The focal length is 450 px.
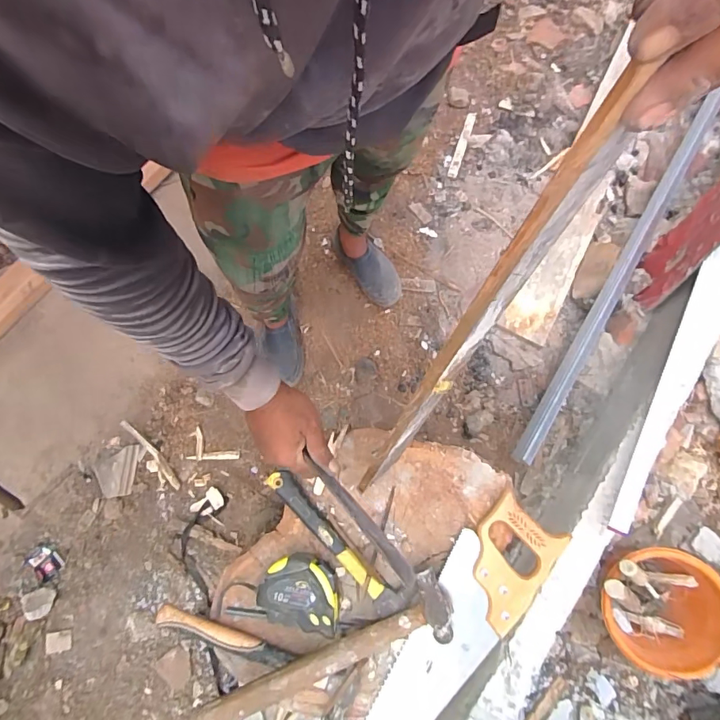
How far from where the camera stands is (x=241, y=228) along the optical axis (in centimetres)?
62.0

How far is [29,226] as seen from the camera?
0.942 ft

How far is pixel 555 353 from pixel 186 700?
1286 millimetres

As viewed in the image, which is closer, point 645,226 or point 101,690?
point 101,690

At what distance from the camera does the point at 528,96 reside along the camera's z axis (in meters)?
1.451

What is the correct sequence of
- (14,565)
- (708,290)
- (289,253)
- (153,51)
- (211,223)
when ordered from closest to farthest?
(153,51) → (211,223) → (289,253) → (708,290) → (14,565)

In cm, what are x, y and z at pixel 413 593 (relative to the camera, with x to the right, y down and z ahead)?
(7.3, 31.7, 60.7)

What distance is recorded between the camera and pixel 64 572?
118.9 cm

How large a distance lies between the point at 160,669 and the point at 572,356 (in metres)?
1.266

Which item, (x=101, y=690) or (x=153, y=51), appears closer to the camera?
(x=153, y=51)

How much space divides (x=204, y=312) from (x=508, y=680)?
936 millimetres

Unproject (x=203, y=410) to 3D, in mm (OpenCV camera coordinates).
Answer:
(-436, 141, 1244)

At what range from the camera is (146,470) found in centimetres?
123.0

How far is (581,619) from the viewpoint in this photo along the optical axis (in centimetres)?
110.6

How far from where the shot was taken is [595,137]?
0.205 meters

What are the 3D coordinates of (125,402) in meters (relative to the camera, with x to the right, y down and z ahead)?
(-0.666, 0.121, 1.267)

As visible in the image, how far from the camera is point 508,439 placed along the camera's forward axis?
1.218 meters

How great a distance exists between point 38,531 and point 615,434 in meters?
1.514

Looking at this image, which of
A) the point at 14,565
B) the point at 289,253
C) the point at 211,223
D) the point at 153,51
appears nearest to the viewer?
the point at 153,51

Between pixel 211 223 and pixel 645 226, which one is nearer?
pixel 211 223

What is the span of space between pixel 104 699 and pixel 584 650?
1.161 m

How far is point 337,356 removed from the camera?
1258 mm

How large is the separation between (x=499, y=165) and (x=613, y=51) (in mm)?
594
